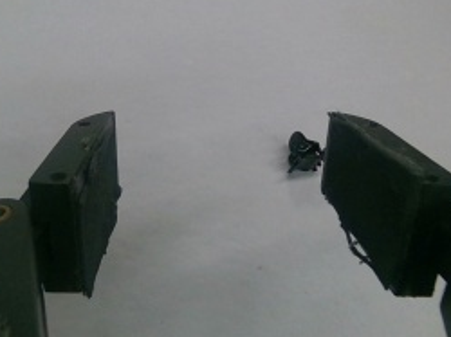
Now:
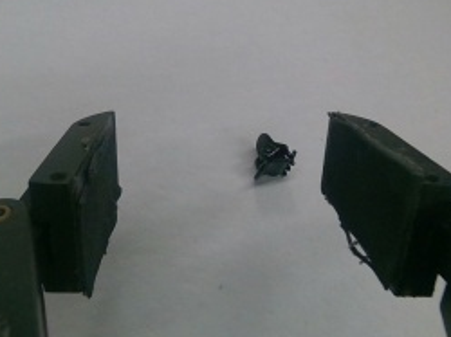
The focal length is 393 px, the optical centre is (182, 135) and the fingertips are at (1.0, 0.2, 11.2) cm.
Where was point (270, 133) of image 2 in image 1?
[302, 131]
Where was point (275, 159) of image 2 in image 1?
[307, 155]
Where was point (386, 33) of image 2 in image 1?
[403, 43]
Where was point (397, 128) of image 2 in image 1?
[414, 132]
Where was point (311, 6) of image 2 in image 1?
[328, 15]
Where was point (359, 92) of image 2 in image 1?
[376, 97]
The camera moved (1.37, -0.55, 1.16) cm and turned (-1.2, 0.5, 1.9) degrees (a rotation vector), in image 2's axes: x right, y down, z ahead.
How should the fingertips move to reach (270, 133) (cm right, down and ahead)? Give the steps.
Same point in image 1: (302, 131)
Lens distortion: small
Corrected for the turn = (302, 131) rotated by (1.2, -0.5, -1.9) degrees = (298, 119)
Shift in x = 298 - 270 = 28 px
Pixels from centre = 298 - 182 = 116 px
Depth = (focal length * move right - pixels from centre * move ahead) / shift = (393 * 1.37 - 116 * 1.16) / 28 = (538.41 - 134.56) / 28 = 403.85 / 28 = 14.4 cm
Right of the camera = (x - centre x) * depth / focal length = (270 - 182) * 14.4 / 393 = 3.2 cm
Down from the camera = (y - centre y) * depth / focal length = (133 - 135) * 14.4 / 393 = -0.1 cm
Offset = (right, down, depth) - fingertips = (3.2, -0.1, 14.4) - (1.0, 0.2, 11.2) = (2.2, -0.3, 3.2) cm
Between the fingers? no
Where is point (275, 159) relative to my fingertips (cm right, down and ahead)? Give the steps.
Same point in image 1: (307, 155)
Lens distortion: small
Corrected for the turn = (307, 155) rotated by (1.2, -0.5, -1.9) degrees = (304, 143)
Shift in x = 304 - 275 = 29 px
Pixels from centre = 304 - 182 = 122 px
Depth = (focal length * move right - pixels from centre * move ahead) / shift = (393 * 1.37 - 122 * 1.16) / 29 = (538.41 - 141.52) / 29 = 396.89 / 29 = 13.7 cm
Right of the camera = (x - centre x) * depth / focal length = (275 - 182) * 13.7 / 393 = 3.2 cm
Down from the camera = (y - centre y) * depth / focal length = (159 - 135) * 13.7 / 393 = 0.8 cm
Offset = (right, down, depth) - fingertips = (3.2, 0.8, 13.7) - (1.0, 0.2, 11.2) = (2.2, 0.6, 2.5) cm
Between the fingers? no
